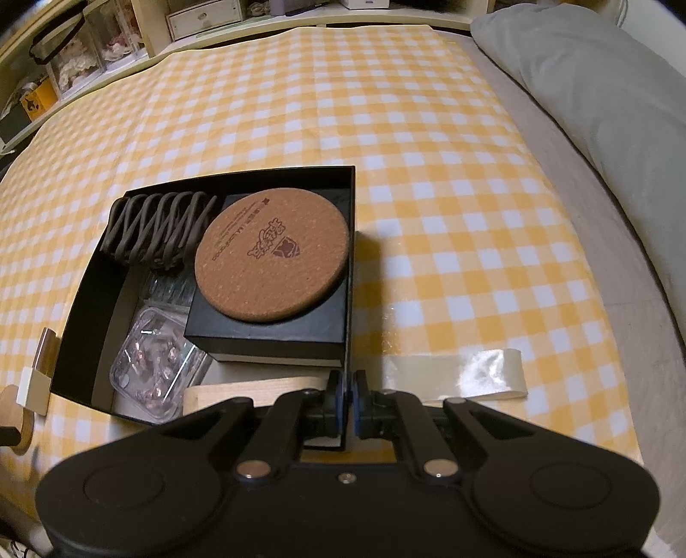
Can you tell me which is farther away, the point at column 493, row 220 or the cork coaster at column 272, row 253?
the point at column 493, row 220

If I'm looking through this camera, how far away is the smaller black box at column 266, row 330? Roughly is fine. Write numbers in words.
seventeen centimetres

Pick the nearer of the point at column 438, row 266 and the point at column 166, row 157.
the point at column 438, row 266

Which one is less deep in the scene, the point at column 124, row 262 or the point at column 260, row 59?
the point at column 124, row 262

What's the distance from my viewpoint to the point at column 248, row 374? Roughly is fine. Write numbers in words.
twenty centimetres

